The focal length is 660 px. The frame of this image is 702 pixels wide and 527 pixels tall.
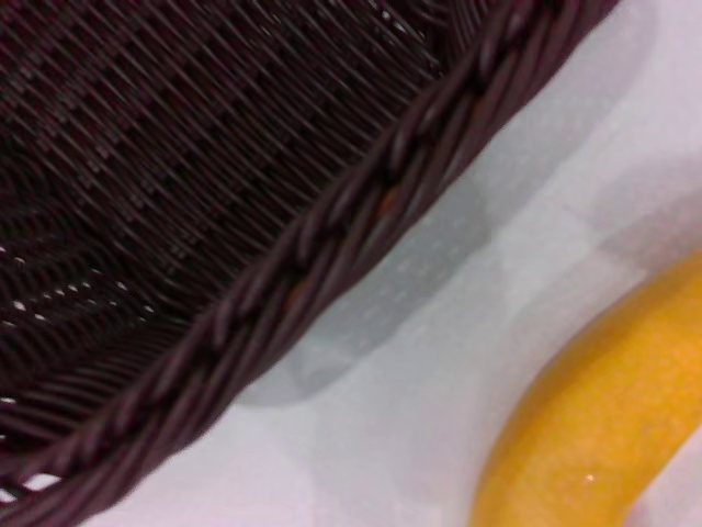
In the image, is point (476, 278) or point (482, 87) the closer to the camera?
point (482, 87)

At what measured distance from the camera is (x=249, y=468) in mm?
240

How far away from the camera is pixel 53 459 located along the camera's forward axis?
0.133m

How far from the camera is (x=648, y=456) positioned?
186 millimetres

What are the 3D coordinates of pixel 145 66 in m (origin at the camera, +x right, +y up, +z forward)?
(-0.084, 0.079, 0.265)

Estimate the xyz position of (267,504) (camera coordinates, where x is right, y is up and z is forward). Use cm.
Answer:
(-3.3, -8.5, 23.8)

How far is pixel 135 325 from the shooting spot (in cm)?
24.6

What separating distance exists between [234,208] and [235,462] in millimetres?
95

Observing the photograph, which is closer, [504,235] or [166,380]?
[166,380]

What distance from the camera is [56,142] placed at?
265 millimetres

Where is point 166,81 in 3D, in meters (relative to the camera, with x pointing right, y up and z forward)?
(-0.076, 0.072, 0.264)

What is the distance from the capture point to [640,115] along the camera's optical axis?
23.0 centimetres

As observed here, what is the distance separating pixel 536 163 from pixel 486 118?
108 mm

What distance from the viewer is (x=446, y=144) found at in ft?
0.432

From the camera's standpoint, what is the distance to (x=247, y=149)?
260mm

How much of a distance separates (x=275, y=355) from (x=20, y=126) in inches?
7.70

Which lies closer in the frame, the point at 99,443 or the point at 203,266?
the point at 99,443

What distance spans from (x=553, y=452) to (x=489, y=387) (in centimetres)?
4.3

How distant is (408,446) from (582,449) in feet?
0.212

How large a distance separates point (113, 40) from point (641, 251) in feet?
0.706

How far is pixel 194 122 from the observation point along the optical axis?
262 millimetres
